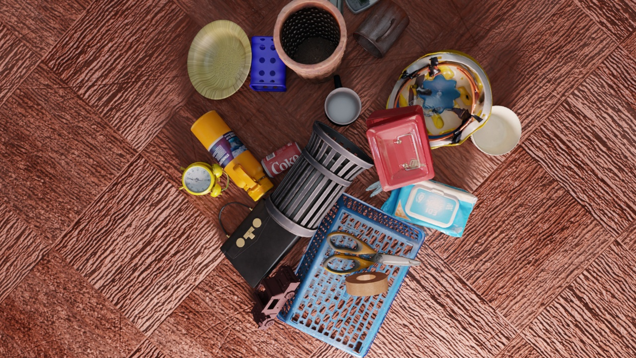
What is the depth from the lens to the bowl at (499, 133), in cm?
108.7
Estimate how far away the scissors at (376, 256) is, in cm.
104.2
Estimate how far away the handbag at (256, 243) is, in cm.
112.4
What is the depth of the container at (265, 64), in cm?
108.1
